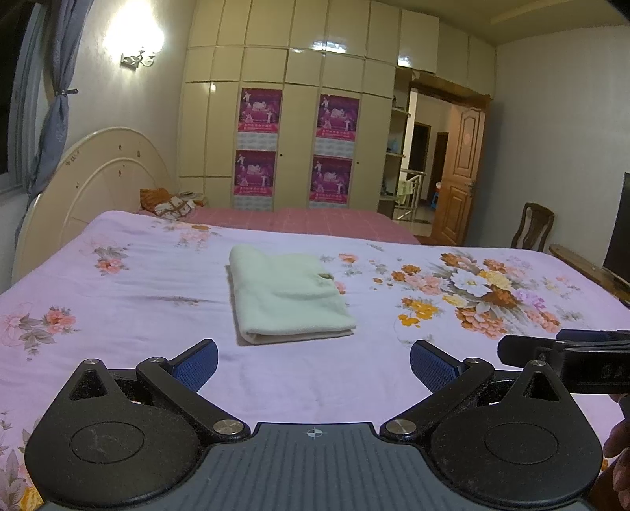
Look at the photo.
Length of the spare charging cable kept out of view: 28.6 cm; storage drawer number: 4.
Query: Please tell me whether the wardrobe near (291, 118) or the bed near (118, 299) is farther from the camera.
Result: Of the pair the wardrobe near (291, 118) and the bed near (118, 299), the one farther out is the wardrobe.
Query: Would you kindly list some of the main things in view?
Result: Bed, folded cloth, cupboards, posters, door, chair, curtain, wall lamp, gripper
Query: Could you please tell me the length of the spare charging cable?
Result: The spare charging cable is 28.6 cm long.
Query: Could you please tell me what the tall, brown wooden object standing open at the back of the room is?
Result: A door
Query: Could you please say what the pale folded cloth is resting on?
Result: The pale folded cloth is on the bed with the floral sheet.
